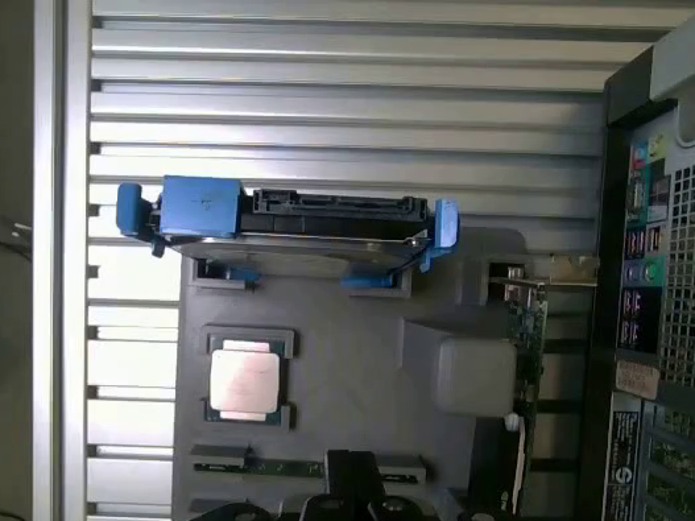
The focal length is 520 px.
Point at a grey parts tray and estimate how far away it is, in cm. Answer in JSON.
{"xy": [360, 358], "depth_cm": 33.0}
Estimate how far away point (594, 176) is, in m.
0.329
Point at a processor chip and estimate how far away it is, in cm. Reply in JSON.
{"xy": [244, 383], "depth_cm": 31.9}
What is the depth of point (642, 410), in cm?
31.5
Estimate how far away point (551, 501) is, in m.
0.339
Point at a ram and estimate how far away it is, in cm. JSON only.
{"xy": [282, 464], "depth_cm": 33.2}
